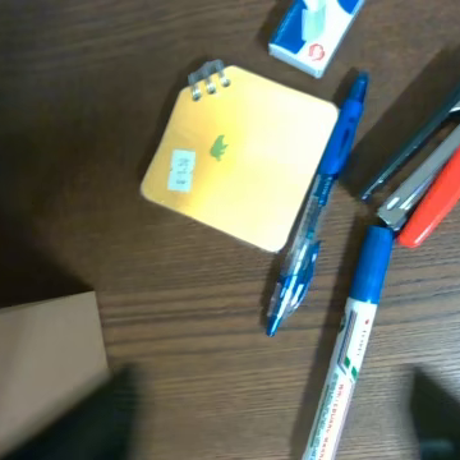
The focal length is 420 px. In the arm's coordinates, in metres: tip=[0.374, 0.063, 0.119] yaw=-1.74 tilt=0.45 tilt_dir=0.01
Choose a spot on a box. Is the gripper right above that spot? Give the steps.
Box: at (14, 358)
Spot straight below the gripper: (295, 300)
Offset right in the image: about -0.150 m
Offset up in the image: about -0.034 m
Image right, in the arm's axes = (cos(yaw), sin(yaw)) = (cos(-1.74), sin(-1.74)) = (-0.168, -0.986)
Image up, in the arm's axes = (-sin(yaw), cos(yaw)) = (0.986, -0.168)
Move = offset right * image right + offset up * image up = -0.150 * (-0.168, -0.986) + (-0.034) * (0.986, -0.168) = (-0.008, 0.154) m
Goal = tip + move = (0.374, 0.063) + (-0.008, 0.154) = (0.366, 0.217) m
Length of the move = sqrt((-0.008)^2 + 0.154^2) = 0.154 m
Lined up (within 0.02 m)? 0.154 >= 0.02, so no
